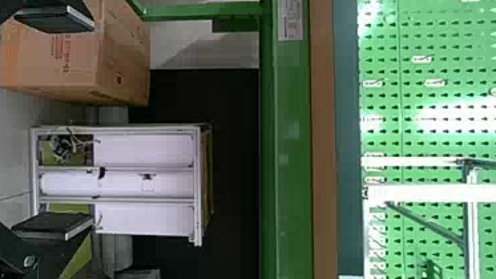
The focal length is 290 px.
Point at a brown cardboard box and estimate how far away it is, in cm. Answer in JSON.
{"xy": [88, 68], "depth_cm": 74.8}
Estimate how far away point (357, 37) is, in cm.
34.9
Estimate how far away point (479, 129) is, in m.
1.16
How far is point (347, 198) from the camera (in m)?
0.34
